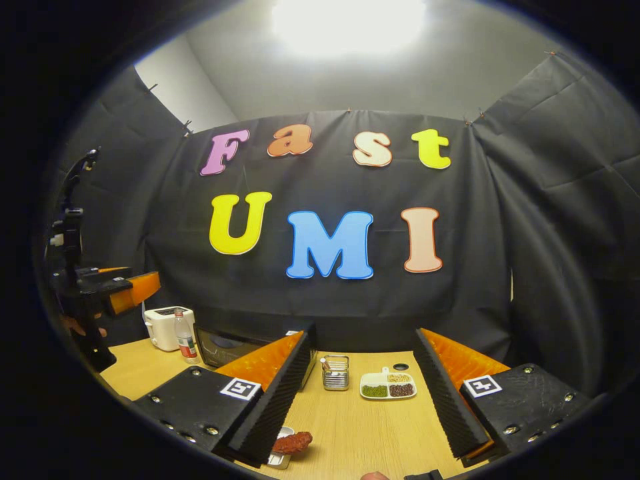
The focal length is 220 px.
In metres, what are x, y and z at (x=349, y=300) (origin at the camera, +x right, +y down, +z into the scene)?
(0.106, 0.262, 0.784)

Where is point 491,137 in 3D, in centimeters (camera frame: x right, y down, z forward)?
(84.3, -62.4, 71.4)

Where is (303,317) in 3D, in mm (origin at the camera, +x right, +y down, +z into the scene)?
(-76, 341, 796)

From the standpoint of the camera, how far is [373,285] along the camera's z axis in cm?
78.0

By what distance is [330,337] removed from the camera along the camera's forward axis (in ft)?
2.505

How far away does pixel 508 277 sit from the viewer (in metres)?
0.608

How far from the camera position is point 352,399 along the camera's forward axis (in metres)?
0.392

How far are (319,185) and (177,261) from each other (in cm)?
85.6

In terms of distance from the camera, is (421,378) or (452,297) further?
(452,297)

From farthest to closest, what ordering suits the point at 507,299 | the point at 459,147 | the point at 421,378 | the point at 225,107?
1. the point at 225,107
2. the point at 459,147
3. the point at 507,299
4. the point at 421,378

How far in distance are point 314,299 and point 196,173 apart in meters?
1.033

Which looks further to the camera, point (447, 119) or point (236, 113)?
point (236, 113)

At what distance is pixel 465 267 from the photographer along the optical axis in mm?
712

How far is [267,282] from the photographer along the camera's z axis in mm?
857

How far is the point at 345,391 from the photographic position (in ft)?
1.428

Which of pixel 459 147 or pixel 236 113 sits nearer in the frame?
pixel 459 147

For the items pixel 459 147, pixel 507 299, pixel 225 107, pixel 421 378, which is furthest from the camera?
pixel 225 107

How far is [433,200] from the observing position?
0.811m

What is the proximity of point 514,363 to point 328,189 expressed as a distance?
1.198m

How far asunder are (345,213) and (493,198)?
67.5cm

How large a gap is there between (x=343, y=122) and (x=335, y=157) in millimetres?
290

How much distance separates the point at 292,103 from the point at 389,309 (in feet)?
8.225

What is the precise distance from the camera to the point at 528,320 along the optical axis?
1.492 feet
